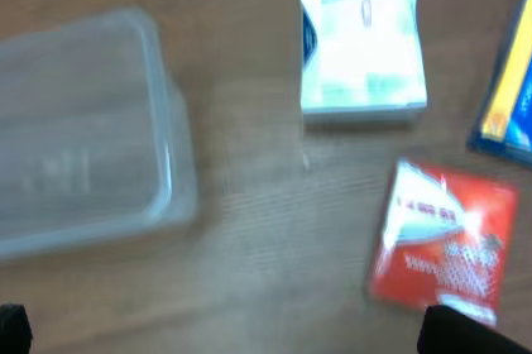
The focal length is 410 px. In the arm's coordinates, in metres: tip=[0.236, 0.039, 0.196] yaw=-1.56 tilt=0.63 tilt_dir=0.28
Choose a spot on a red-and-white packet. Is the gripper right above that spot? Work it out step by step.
Red-and-white packet: at (440, 262)
Spot straight below the gripper: (276, 275)
Offset right in the image ~ 0.102 m
Offset up in the image ~ 0.011 m
Image right, in the arm's axes = (cos(yaw), sin(yaw)) = (cos(-1.56), sin(-1.56)) = (0.011, -1.000)
Image up, in the arm's axes = (-sin(yaw), cos(yaw)) = (1.000, 0.011)
Move = offset right * image right + offset up * image up = 0.102 * (0.011, -1.000) + 0.011 * (1.000, 0.011) = (0.012, -0.102) m
New position = tip + move = (0.236, 0.039) + (0.012, -0.102) = (0.248, -0.063) m
Distance to move = sqrt(0.012**2 + (-0.102)**2) = 0.103 m
Lined up (within 0.02 m)? 0.103 >= 0.02, so no
